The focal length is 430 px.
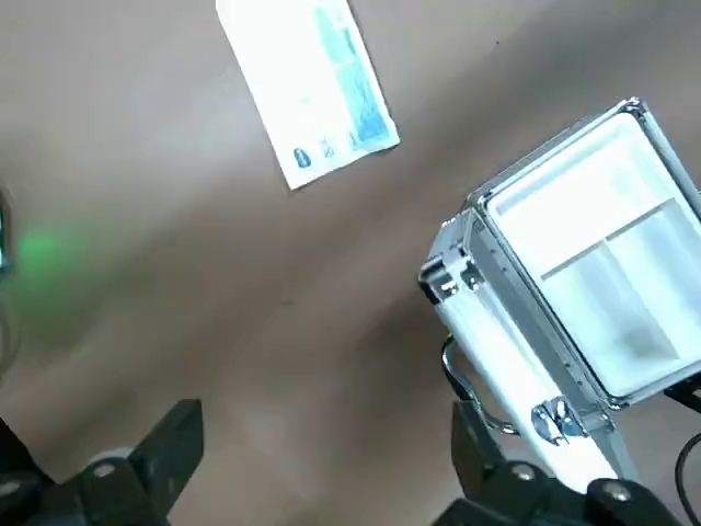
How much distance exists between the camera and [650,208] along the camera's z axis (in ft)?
1.258

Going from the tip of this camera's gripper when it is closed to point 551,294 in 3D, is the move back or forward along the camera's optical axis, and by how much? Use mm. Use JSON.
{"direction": "forward", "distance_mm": 253}

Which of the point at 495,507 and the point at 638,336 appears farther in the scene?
the point at 638,336

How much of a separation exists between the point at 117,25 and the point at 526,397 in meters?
0.617

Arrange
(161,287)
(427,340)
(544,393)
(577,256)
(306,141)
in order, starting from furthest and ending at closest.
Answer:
(161,287) → (427,340) → (306,141) → (577,256) → (544,393)

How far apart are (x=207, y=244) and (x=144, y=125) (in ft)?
0.559

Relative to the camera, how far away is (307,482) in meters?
0.604

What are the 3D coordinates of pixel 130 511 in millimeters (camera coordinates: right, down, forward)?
(-40, 44, 76)

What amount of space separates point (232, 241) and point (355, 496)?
0.395 metres

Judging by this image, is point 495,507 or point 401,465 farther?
point 401,465

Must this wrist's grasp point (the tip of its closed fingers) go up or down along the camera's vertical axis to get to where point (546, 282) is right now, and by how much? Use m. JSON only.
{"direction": "up", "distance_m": 0.038}

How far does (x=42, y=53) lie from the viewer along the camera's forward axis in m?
0.539

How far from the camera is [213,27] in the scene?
504mm

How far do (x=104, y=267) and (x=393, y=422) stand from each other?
1.474 feet

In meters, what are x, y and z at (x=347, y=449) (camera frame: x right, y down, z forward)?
(-0.006, 0.250, 0.586)

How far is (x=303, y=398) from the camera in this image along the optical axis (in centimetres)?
58.0

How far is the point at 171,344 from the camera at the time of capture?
0.592 m

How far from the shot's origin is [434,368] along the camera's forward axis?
54.9 centimetres

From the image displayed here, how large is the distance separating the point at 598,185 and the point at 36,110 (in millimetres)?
675

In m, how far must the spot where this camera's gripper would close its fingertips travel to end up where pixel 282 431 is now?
0.481

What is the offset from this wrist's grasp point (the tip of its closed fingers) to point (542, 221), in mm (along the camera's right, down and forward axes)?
(186, -95, 240)

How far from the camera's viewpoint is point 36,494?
0.095 meters

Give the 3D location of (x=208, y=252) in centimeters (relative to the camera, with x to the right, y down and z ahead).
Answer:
(-18.9, -2.2, 55.9)

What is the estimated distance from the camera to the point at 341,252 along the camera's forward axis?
535 mm

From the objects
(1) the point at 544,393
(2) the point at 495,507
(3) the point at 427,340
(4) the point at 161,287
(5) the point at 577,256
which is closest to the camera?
(2) the point at 495,507

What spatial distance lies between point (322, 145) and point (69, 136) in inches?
13.47
